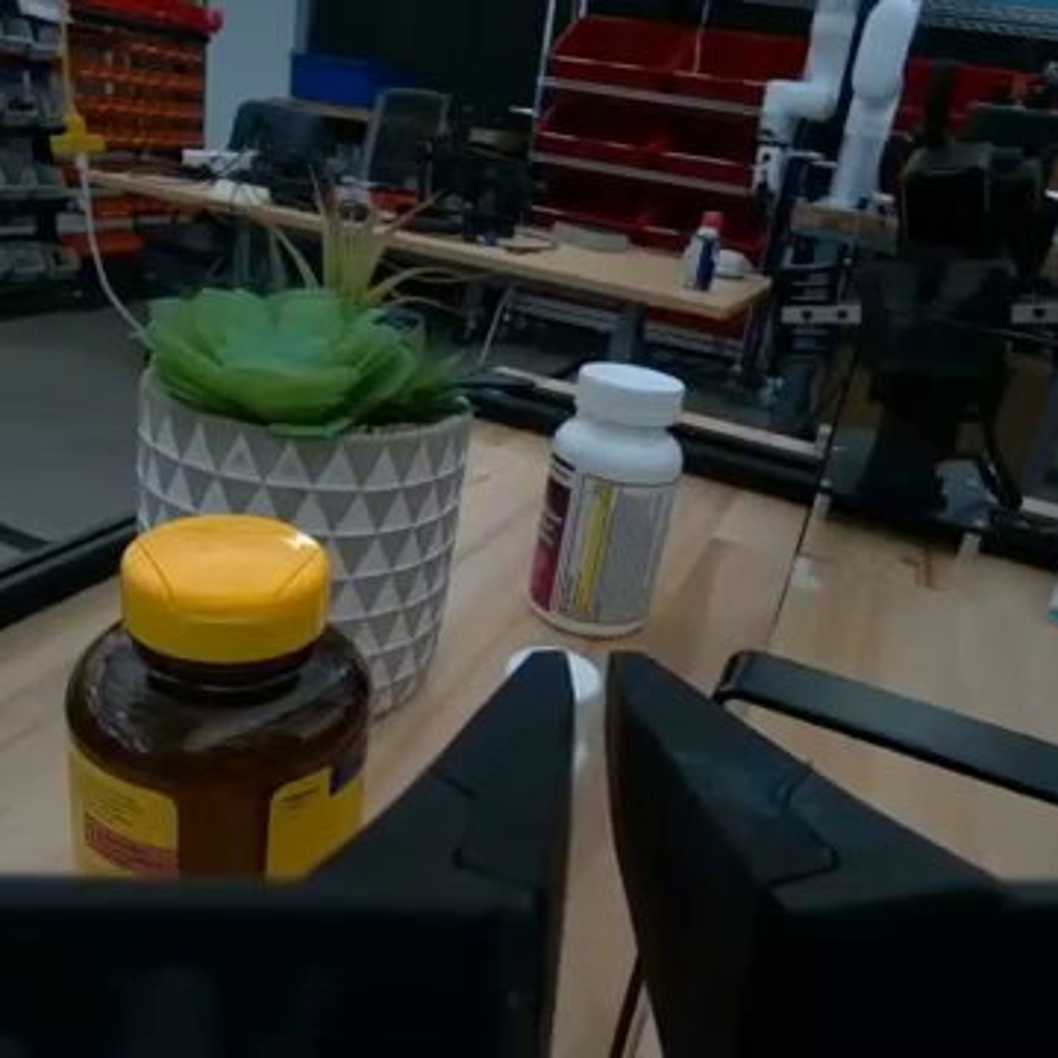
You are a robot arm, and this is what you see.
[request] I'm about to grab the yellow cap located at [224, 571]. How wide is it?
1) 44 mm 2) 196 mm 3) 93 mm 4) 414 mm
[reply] 1) 44 mm
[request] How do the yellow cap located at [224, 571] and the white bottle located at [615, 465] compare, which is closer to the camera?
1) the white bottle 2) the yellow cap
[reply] 2) the yellow cap
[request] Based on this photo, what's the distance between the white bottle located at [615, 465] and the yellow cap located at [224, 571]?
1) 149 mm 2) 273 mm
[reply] 2) 273 mm
